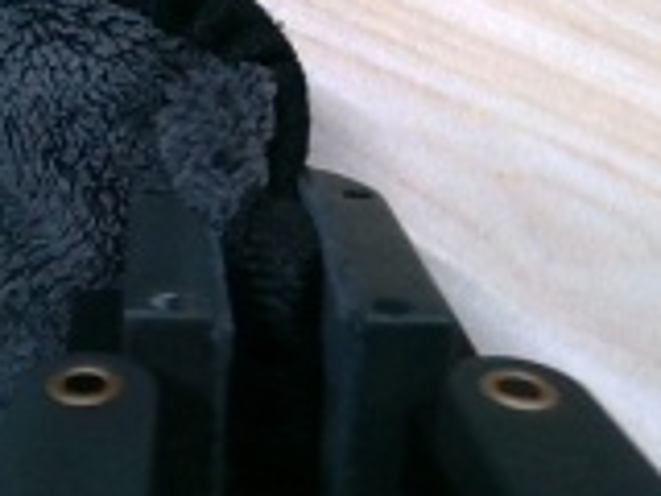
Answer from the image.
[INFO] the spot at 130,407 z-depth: 2.6 inches
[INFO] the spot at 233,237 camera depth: 3.7 inches
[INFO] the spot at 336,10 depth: 5.5 inches
